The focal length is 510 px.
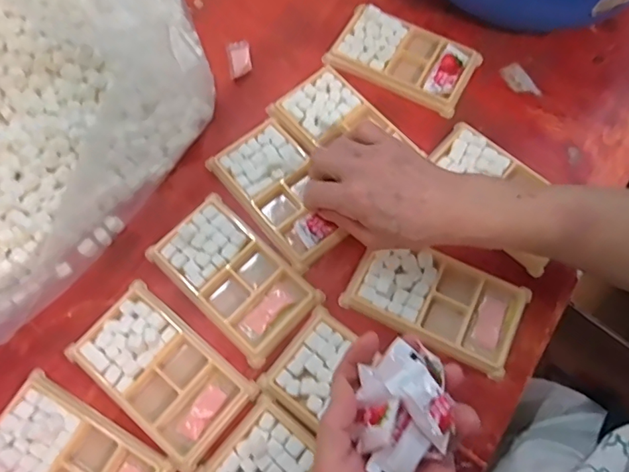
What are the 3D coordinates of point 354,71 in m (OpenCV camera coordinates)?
(0.040, -0.162, 0.504)

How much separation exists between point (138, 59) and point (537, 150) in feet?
1.24

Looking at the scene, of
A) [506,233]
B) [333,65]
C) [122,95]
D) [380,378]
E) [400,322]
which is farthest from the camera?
[333,65]

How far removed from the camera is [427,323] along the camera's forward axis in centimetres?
40.9

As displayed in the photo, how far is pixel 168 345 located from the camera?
403mm

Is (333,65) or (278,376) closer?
(278,376)

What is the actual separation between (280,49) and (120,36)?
15.2 centimetres

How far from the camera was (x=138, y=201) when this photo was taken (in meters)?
0.45

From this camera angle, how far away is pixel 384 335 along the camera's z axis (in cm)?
41.8

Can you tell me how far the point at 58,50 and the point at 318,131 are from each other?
256 millimetres

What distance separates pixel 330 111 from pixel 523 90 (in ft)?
0.63

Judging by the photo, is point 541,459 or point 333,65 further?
point 333,65

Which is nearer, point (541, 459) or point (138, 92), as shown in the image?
point (541, 459)

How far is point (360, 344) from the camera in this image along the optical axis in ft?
1.11

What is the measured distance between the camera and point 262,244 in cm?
43.9

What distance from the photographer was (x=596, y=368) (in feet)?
2.61

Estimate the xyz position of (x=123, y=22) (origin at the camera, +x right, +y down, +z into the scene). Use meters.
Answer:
(-0.176, -0.196, 0.465)

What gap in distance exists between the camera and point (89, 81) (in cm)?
46.9

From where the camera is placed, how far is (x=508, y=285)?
1.400ft

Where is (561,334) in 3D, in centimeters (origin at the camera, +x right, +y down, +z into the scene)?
(37.5, 15.0, 78.1)

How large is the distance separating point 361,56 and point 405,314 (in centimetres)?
25.9

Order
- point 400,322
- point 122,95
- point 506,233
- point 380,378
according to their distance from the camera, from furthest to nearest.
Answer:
point 122,95 > point 400,322 > point 506,233 > point 380,378

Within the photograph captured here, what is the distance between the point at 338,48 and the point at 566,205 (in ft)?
0.88
